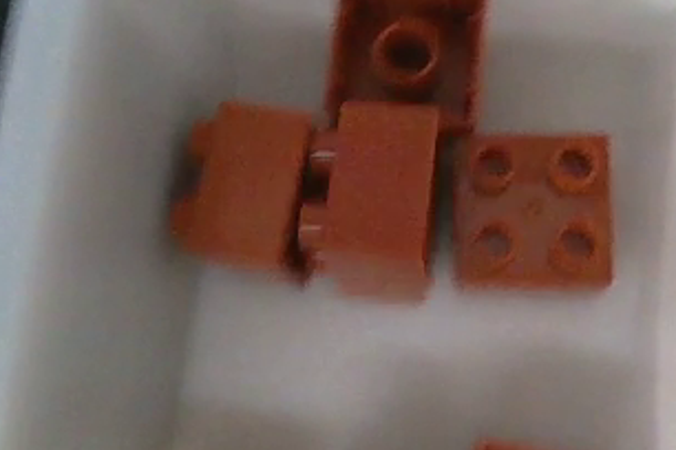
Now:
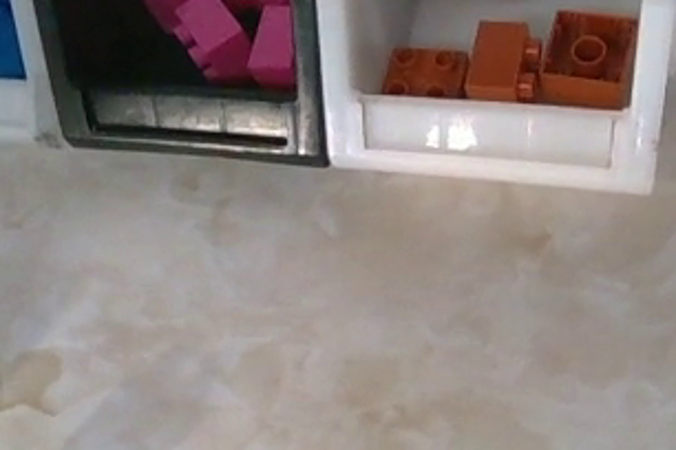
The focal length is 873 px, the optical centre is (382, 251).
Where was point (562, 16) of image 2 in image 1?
out of view
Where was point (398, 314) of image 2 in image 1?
out of view
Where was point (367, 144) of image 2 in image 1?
out of view
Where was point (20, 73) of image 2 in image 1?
out of view
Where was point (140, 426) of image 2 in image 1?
out of view
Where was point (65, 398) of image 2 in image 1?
out of view
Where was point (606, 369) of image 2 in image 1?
out of view
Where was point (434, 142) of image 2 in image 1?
out of view
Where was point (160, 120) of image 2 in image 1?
out of view
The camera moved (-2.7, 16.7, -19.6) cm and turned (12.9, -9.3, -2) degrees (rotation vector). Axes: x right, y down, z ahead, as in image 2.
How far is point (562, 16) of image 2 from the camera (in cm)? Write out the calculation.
In image 1: out of view, so can't triangulate
Estimated depth ~ 34.1 cm
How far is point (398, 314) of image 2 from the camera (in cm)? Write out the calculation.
In image 1: out of view, so can't triangulate
Estimated depth ~ 33.5 cm
